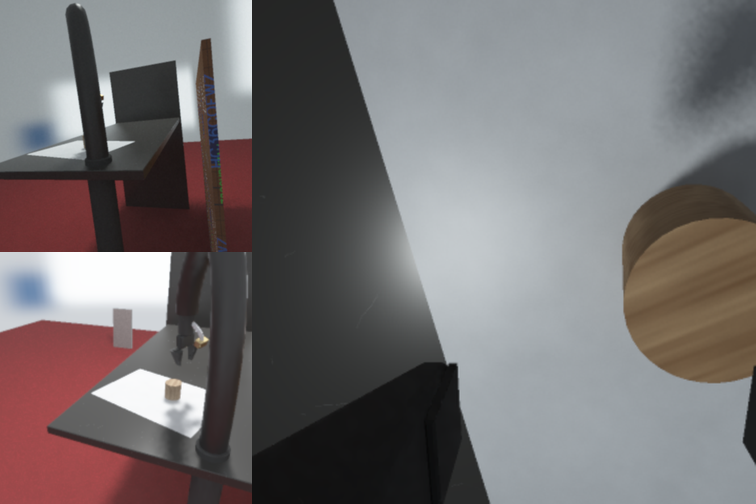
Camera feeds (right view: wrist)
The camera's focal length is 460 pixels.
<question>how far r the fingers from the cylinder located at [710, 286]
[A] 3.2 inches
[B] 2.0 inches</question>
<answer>[A] 3.2 inches</answer>
